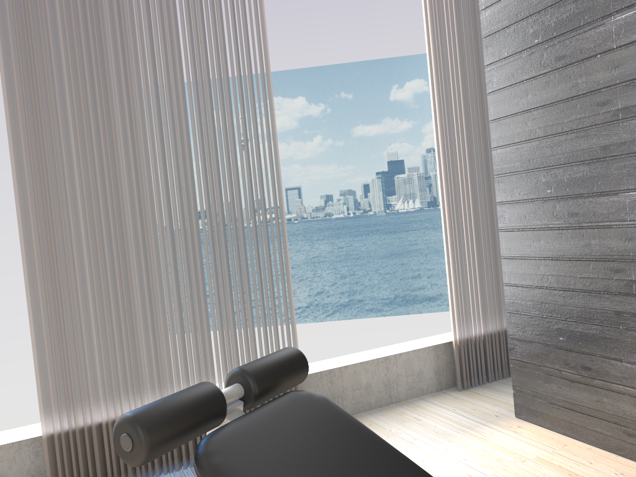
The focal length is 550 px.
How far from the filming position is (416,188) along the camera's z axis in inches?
1236

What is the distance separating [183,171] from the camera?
2.39m

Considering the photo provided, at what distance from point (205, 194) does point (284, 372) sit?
148 centimetres

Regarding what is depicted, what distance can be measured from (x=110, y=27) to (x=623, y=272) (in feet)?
7.31

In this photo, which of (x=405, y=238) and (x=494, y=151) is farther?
(x=405, y=238)

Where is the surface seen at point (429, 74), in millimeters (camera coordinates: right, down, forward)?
(608, -892, 3003)

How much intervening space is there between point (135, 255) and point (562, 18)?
196 centimetres

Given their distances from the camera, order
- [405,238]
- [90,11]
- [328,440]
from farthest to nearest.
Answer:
[405,238], [90,11], [328,440]

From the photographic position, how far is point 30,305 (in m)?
2.13

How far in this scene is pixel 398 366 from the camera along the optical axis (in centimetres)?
295

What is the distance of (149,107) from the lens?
2.35 m

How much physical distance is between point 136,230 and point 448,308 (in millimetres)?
30609

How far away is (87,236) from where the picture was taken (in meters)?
2.22

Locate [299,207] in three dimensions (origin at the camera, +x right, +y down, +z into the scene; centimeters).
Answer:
(-106, -182, 3193)

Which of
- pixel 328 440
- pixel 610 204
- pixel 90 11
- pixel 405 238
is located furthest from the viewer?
pixel 405 238

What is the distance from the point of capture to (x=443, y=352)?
121 inches

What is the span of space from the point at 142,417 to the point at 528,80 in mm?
2109

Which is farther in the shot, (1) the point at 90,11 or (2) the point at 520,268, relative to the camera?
(2) the point at 520,268

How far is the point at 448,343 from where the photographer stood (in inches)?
122

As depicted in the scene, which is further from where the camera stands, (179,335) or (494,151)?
(494,151)

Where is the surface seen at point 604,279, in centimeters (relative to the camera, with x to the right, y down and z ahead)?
(109, 16, 209)

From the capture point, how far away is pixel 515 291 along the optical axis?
2.51 meters

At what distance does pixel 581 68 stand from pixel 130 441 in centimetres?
204
